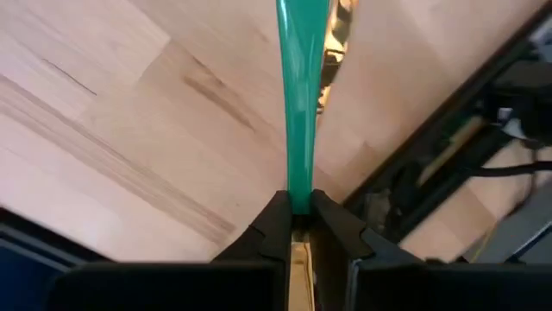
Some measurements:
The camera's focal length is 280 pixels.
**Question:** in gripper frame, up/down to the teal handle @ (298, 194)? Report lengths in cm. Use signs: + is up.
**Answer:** +1.0

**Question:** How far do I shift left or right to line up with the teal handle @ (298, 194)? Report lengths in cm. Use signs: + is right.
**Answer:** -0.2

